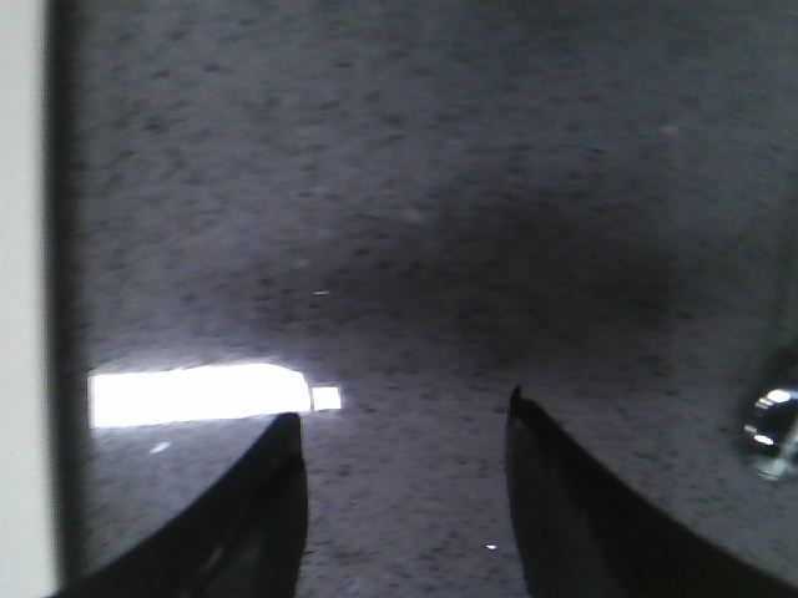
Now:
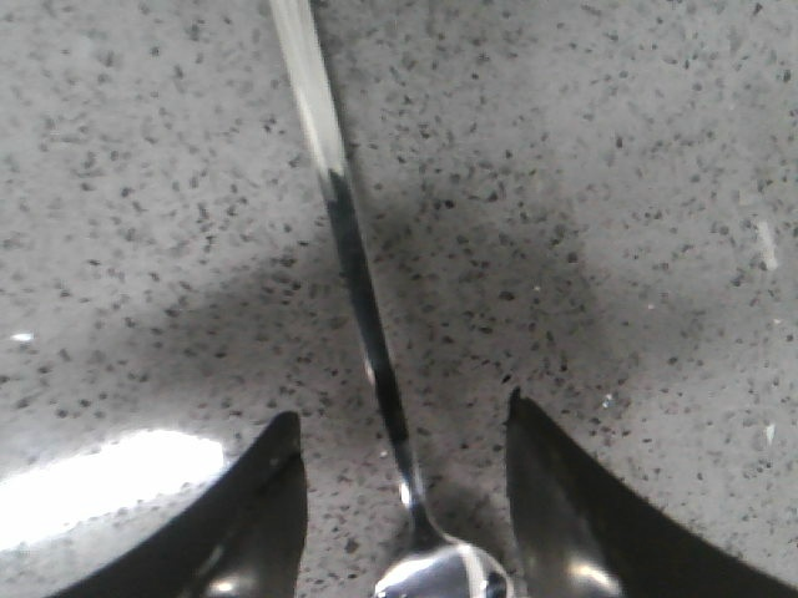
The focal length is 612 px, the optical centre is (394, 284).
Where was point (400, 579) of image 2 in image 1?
[778, 397]
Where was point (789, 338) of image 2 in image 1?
out of view
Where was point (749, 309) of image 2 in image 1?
out of view
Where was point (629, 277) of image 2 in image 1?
out of view
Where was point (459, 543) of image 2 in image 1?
out of view
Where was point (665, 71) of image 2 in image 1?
out of view
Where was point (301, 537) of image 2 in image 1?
on the gripper
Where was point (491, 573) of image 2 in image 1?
out of view
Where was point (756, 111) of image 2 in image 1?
out of view
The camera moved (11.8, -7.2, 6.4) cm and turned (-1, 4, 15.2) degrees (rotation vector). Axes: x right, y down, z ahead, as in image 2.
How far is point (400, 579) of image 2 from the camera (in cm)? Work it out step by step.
Match in image 1: (778, 397)
Lens distortion: small
Without the rotation = (778, 397) rotated by (1, -4, -15.2) degrees = (735, 287)
Parallax in x = 735 − 400 = 335 px
Pixels from centre = 735 − 394 = 341 px
Depth = (focal length × move right − pixels from centre × move ahead) ÷ parallax = (612 × 11.8 − 341 × 6.4) ÷ 335 = (7221.6 − 2182.4) ÷ 335 = 5039.2 ÷ 335 = 15.0 cm
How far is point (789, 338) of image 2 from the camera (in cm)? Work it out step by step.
Match in image 1: out of view, so can't triangulate
Estimated depth ≈ 16.5 cm
